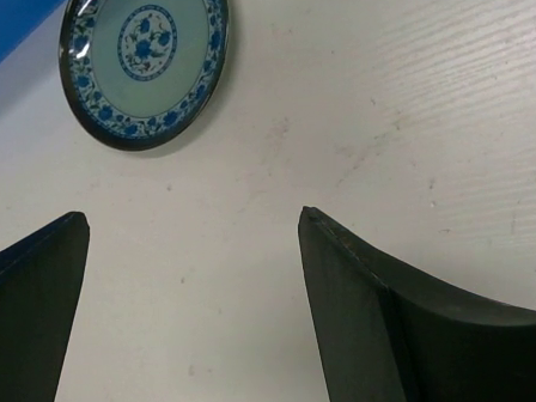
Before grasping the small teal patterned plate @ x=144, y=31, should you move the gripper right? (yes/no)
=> no
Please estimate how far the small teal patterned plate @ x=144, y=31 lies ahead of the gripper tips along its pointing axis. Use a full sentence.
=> In the pointing direction, the distance still to close between the jaws and the small teal patterned plate @ x=144, y=31 is 7.9 inches.
